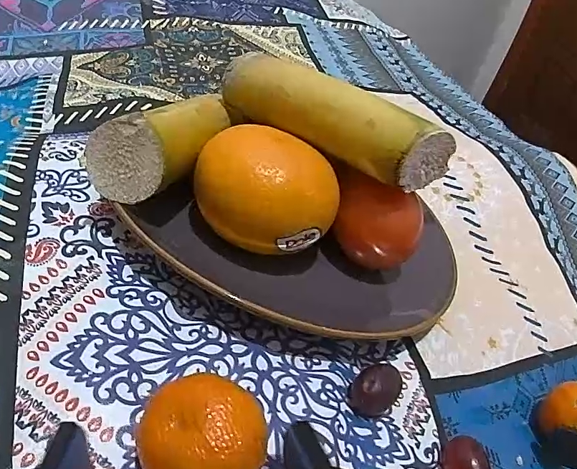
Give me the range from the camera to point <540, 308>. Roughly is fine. Roughly 10 inches from the viewpoint.
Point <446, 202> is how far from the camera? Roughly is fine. I'd estimate 12 inches.
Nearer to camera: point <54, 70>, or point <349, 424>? Point <349, 424> is closest.
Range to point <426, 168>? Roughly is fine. It's 7 inches away.
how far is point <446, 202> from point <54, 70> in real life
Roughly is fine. I get 13 inches.
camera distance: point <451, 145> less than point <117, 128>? no
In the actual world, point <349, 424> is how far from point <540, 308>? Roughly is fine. Just about 7 inches.
